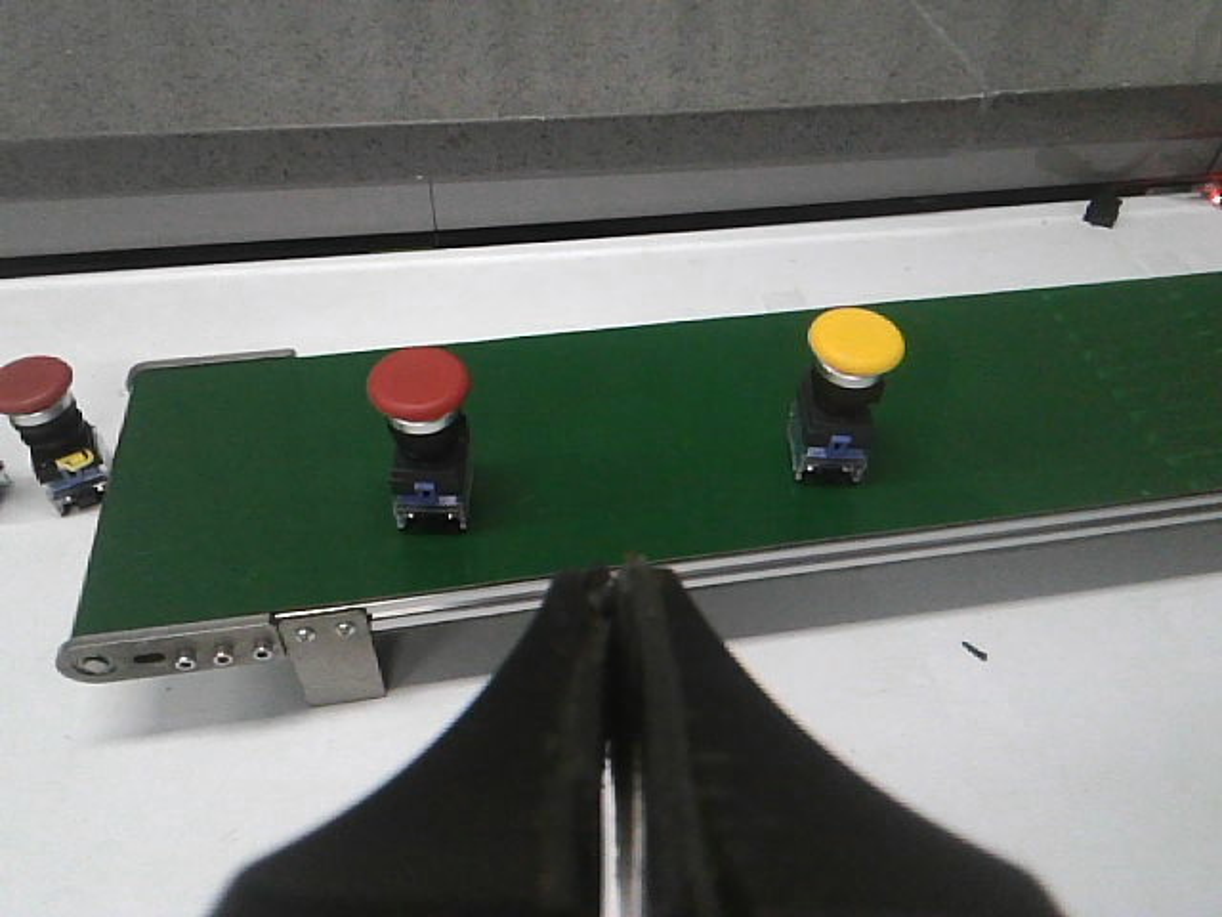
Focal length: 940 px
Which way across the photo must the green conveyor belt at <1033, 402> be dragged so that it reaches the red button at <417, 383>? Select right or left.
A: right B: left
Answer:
B
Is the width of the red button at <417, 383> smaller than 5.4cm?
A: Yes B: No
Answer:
A
